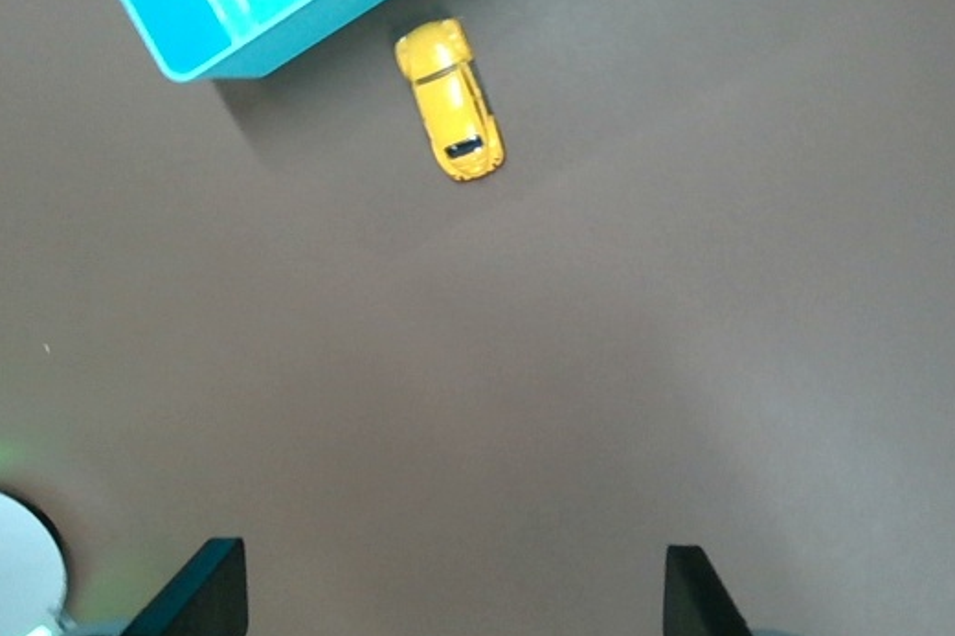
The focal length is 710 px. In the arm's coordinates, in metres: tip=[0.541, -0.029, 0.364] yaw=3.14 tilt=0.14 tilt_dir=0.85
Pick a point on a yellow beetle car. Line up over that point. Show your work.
Yellow beetle car: pixel (432, 54)
Where the gripper would land: (534, 301)
Offset right in the image ≈ -0.063 m
Offset up in the image ≈ 0.171 m
Image right, in the arm's axes = (cos(yaw), sin(yaw)) = (cos(3.14), sin(3.14)) = (-1.000, 0.002)
Image up, in the arm's axes = (-sin(yaw), cos(yaw)) = (-0.002, -1.000)
Move = offset right × image right + offset up × image up = -0.063 × (-1.000, 0.002) + 0.171 × (-0.002, -1.000) = (0.063, -0.171) m
Goal = tip + move = (0.541, -0.029) + (0.063, -0.171) = (0.604, -0.200) m
Distance to move = √(0.063² + (-0.171)²) = 0.182 m
Already lined up (within 0.02 m)? 0.182 ≥ 0.02, so no
